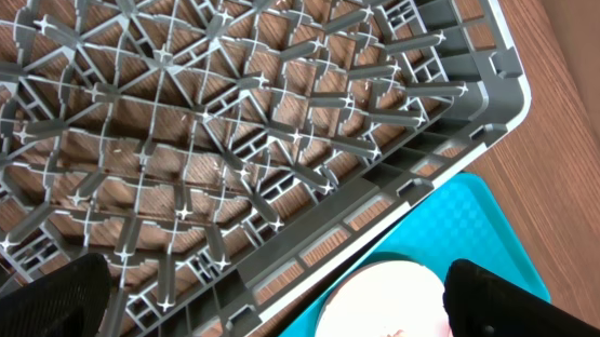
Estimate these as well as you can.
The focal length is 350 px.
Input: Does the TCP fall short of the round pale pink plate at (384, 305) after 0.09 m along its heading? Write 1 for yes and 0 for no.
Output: 1
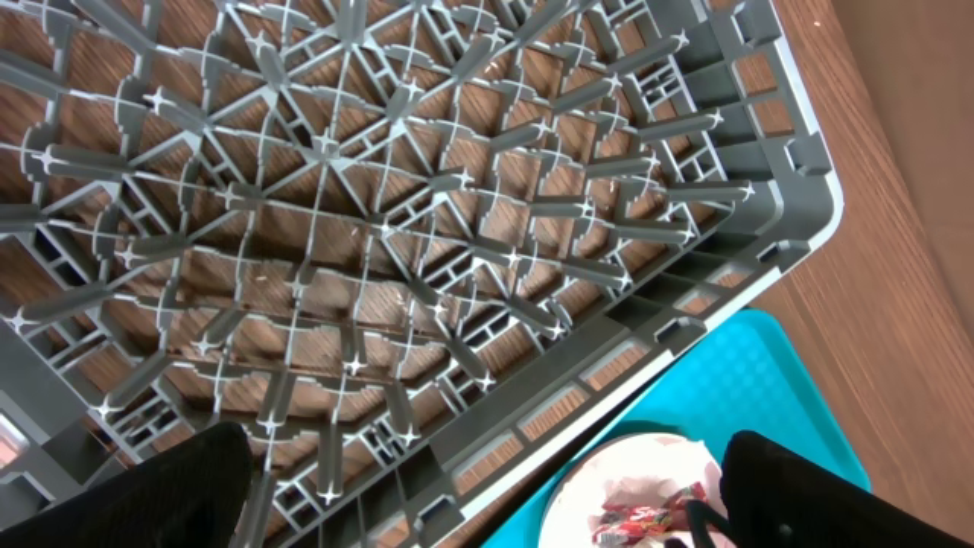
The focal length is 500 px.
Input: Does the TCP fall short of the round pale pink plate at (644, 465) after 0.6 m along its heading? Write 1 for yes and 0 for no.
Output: 0
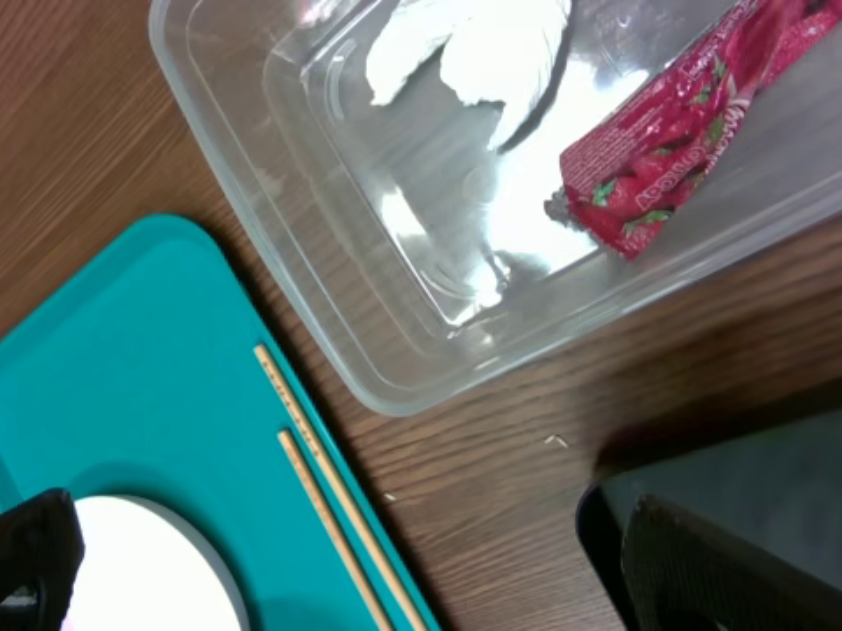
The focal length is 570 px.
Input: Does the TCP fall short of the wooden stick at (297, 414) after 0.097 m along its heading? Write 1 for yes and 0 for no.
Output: 1
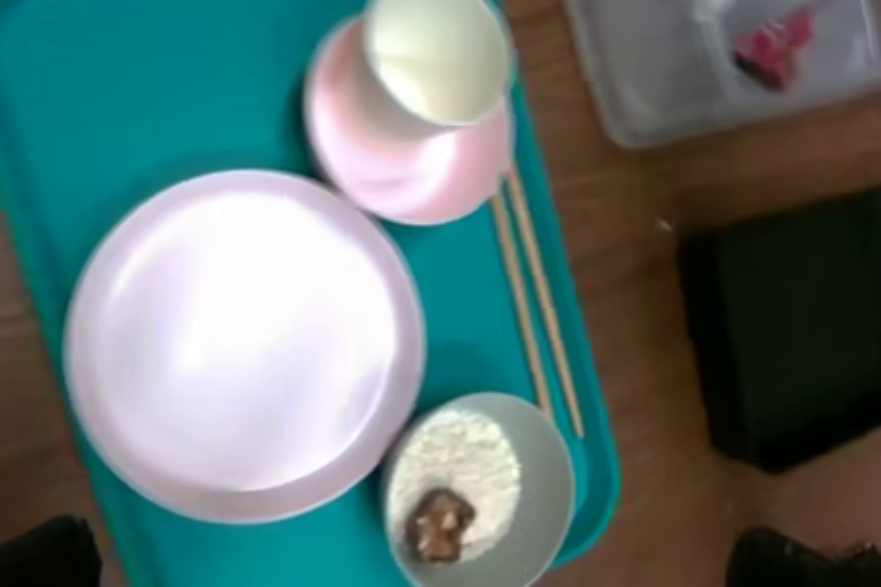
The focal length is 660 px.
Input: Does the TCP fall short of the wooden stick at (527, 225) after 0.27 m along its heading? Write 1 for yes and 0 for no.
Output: 1
